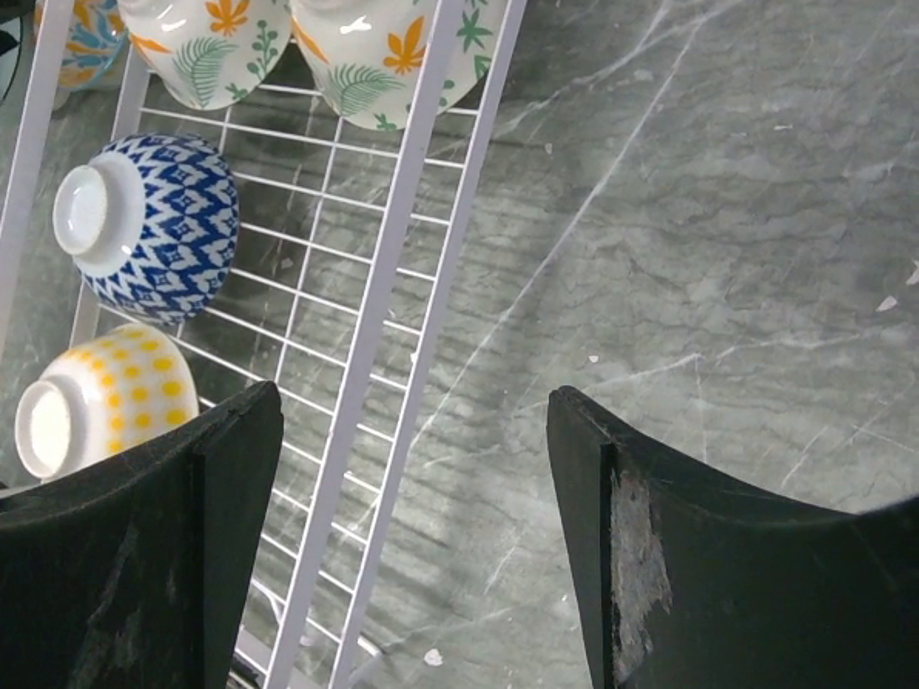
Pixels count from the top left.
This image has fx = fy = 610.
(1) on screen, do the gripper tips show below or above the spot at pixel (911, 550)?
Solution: Above
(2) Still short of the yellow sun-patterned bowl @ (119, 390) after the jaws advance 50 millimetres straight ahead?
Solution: Yes
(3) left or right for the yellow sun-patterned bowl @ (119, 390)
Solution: Left
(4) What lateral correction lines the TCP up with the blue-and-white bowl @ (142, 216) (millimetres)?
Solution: Left by 150 millimetres
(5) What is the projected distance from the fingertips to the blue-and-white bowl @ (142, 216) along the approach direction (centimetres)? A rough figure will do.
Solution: 16 centimetres
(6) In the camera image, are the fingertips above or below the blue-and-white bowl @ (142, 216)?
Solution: Below
